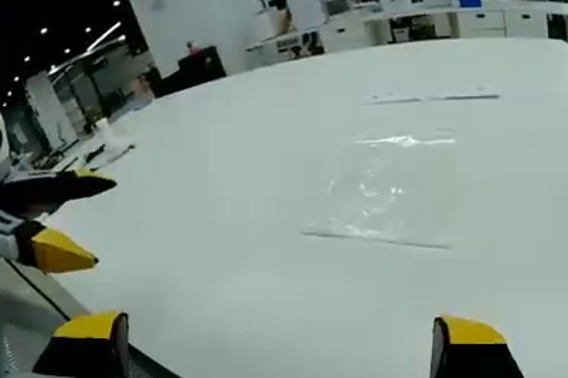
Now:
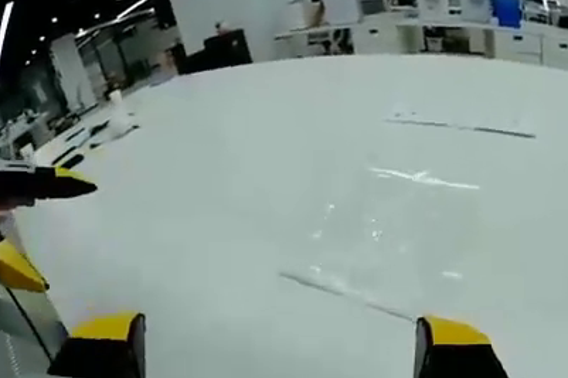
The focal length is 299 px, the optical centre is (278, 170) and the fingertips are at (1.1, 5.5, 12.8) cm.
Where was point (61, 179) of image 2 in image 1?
[83, 179]
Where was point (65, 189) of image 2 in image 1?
[88, 188]
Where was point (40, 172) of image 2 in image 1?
[61, 176]
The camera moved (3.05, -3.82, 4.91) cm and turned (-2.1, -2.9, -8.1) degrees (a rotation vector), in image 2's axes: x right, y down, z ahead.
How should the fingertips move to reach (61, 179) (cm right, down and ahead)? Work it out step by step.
Same point in image 1: (83, 179)
Lens distortion: too large to triangulate
Estimated depth ≈ 24.0 cm
Right of the camera ≈ -21.6 cm
Down from the camera ≈ 0.8 cm
From the fingertips = (right, down, depth) - fingertips = (-21.6, 0.8, 24.0) - (1.1, 5.5, 12.8) = (-22.7, -4.7, 11.2) cm
Between the fingers? no
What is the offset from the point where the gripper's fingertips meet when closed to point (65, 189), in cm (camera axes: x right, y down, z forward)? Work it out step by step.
Same point in image 1: (88, 188)
Lens distortion: too large to triangulate
Estimated depth ≈ 24.6 cm
Right of the camera ≈ -21.5 cm
Down from the camera ≈ 1.8 cm
From the fingertips = (right, down, depth) - fingertips = (-21.5, 1.8, 24.6) - (1.1, 5.5, 12.8) = (-22.6, -3.7, 11.8) cm
Between the fingers? no
